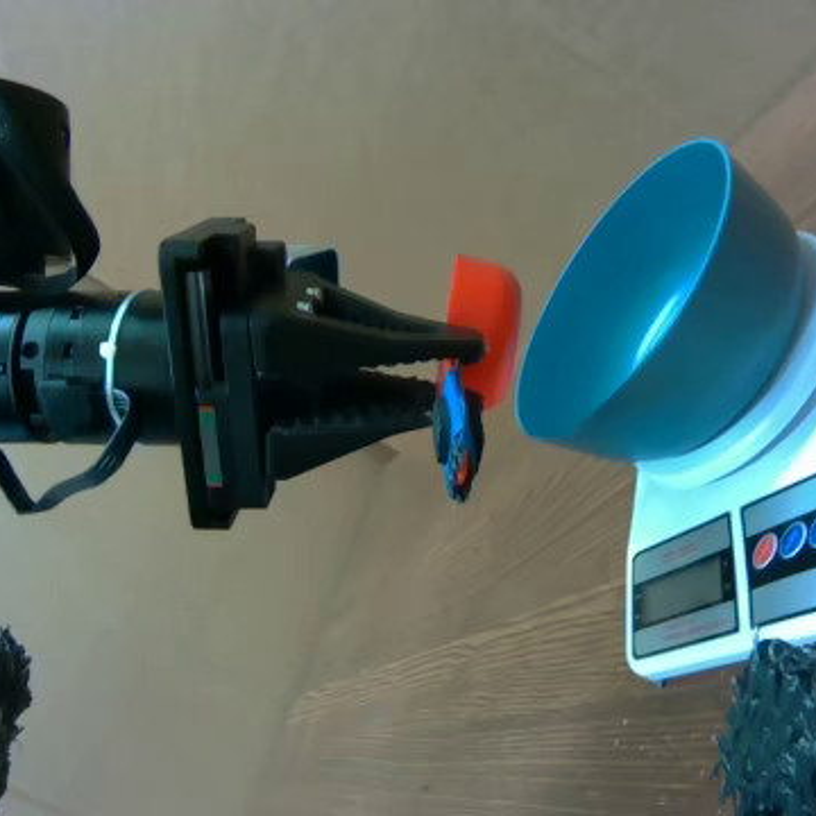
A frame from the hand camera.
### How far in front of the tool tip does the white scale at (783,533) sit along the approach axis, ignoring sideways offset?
18.1 centimetres

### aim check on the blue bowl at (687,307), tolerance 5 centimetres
Nope

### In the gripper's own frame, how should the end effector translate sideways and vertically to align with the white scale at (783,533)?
Right by 16.2 centimetres, down by 10.2 centimetres

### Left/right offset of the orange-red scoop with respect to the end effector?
Right by 3.6 centimetres

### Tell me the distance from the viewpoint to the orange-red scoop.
27.3 centimetres

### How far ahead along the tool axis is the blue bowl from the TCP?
20.8 centimetres

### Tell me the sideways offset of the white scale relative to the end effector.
Right by 16.2 centimetres

